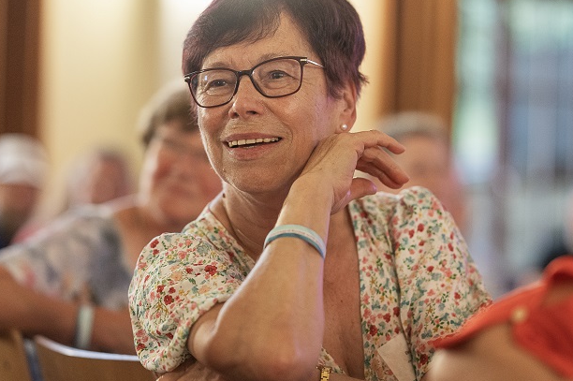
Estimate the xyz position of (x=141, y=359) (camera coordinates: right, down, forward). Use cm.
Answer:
(-26, 30, 339)

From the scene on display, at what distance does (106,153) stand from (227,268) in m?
7.60

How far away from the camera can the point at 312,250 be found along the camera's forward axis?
3.24m

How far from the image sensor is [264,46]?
145 inches

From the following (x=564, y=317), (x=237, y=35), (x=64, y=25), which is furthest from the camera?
(x=64, y=25)

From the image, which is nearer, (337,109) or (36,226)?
(337,109)

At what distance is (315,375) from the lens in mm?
3372

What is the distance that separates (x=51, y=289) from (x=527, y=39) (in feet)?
39.3

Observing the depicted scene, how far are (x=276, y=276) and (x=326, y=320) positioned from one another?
776mm

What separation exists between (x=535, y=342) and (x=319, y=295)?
1.16 m

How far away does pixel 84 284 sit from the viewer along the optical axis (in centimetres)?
594

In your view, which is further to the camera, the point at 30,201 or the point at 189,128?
the point at 30,201

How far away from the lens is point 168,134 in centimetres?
623

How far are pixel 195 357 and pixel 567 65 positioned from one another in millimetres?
14462

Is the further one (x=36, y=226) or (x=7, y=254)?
(x=36, y=226)

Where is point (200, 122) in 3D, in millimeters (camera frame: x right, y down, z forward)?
(-177, -141, 3869)

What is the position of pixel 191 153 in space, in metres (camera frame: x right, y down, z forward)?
(-0.31, -0.12, 6.21)

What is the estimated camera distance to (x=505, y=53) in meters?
16.9

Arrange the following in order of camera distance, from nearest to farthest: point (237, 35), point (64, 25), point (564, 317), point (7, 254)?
point (564, 317) < point (237, 35) < point (7, 254) < point (64, 25)

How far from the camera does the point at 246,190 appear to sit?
12.2ft

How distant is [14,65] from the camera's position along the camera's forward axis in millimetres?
14499

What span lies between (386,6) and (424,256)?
37.3 feet

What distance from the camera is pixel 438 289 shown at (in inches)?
151
